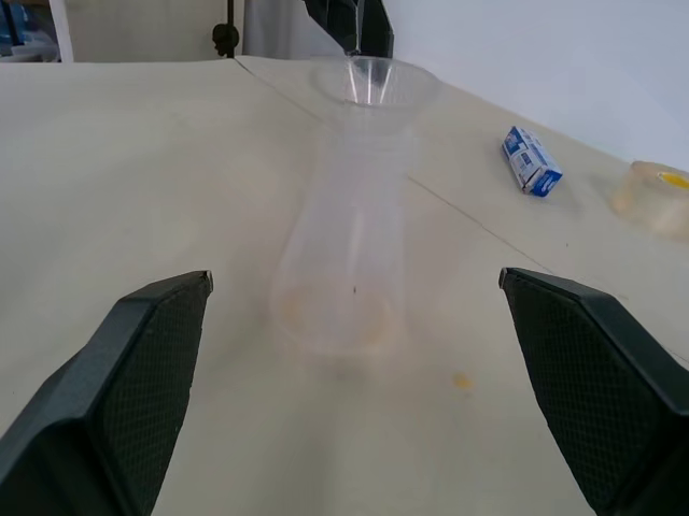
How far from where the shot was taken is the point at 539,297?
8.4 cm

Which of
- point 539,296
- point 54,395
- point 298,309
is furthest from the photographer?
point 298,309

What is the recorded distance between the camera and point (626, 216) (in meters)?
0.494

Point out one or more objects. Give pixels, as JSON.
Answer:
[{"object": "transparent funnel", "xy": [377, 77]}]

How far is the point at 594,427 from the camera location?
67mm

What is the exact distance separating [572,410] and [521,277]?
0.100ft

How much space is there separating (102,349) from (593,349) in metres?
0.076

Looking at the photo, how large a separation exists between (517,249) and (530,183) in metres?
0.137

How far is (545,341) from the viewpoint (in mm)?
82

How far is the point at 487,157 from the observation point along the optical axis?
0.565 meters

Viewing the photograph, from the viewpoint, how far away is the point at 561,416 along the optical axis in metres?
0.076

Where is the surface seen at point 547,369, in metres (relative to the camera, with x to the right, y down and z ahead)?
(0.040, 0.022, 0.081)

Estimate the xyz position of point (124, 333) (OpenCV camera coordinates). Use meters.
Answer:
(-0.033, 0.012, 0.065)

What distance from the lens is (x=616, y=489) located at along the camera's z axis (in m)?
0.063

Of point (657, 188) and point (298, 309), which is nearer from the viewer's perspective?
point (298, 309)

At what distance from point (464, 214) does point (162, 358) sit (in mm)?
394

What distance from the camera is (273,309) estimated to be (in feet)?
0.917

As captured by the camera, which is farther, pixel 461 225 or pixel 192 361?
pixel 461 225
